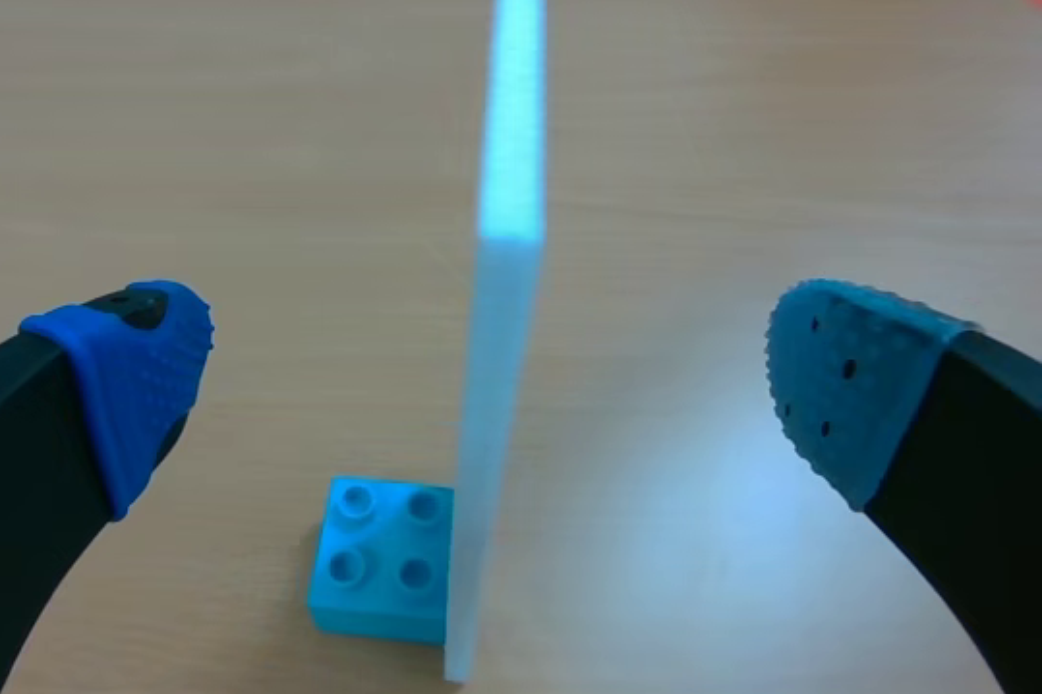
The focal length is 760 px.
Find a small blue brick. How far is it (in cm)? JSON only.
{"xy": [383, 563], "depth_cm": 16.8}
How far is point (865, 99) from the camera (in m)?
0.329
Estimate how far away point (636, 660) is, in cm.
17.8
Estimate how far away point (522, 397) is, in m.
0.224
